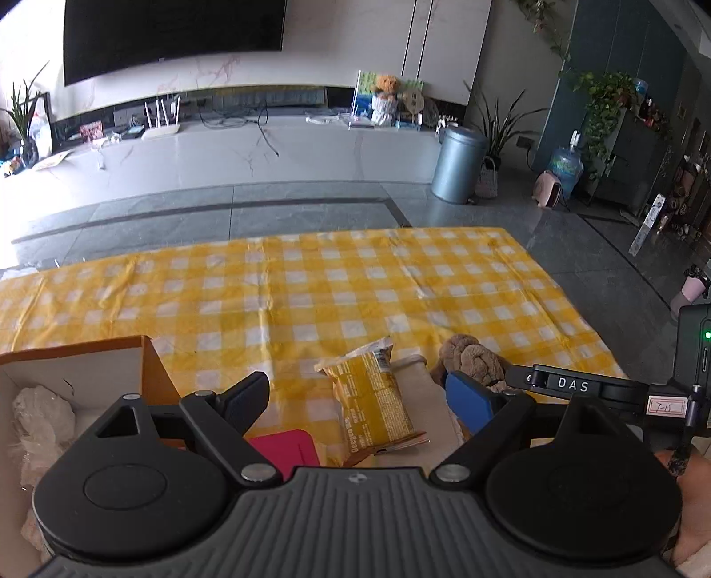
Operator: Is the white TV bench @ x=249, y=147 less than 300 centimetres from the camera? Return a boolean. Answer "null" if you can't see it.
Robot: True
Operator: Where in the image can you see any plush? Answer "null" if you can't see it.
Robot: x=470, y=363
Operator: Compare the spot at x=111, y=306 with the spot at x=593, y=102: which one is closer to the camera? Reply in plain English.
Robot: The spot at x=111, y=306, by the look of it.
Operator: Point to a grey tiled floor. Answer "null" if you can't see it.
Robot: x=599, y=258
